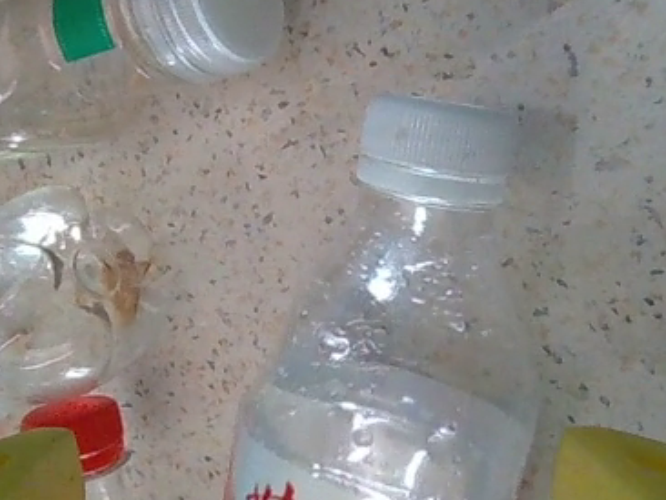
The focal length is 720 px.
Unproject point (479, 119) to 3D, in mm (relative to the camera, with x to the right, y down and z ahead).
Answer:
(28, -25, 135)

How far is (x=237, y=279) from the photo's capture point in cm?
22.1

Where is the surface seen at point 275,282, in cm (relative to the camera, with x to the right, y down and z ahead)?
(-1.7, 1.0, 21.4)

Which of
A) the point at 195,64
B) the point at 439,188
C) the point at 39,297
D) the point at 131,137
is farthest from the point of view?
the point at 131,137

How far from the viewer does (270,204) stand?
0.691 ft

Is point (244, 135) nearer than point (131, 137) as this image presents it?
Yes

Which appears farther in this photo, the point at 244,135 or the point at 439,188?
the point at 244,135

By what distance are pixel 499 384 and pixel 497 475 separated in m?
0.018

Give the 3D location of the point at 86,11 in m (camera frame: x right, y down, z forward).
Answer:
(-0.062, -0.059, 0.171)

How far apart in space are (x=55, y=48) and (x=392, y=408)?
0.124 meters

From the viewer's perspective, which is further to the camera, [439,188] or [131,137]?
[131,137]

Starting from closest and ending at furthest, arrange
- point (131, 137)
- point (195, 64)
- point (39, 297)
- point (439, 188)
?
point (439, 188) → point (195, 64) → point (39, 297) → point (131, 137)

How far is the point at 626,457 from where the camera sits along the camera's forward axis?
0.082 meters

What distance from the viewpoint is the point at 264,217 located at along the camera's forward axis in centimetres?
21.2

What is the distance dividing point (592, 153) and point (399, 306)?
0.059 meters

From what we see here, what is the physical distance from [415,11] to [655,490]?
13.6cm

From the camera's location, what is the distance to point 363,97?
19.1cm

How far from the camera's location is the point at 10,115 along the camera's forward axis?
19.6cm

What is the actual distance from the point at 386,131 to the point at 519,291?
6.2 centimetres

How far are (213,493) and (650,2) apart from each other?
0.193 meters

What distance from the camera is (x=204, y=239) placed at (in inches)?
8.88

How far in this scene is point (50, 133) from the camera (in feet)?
0.666

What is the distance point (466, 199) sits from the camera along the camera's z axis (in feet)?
0.454
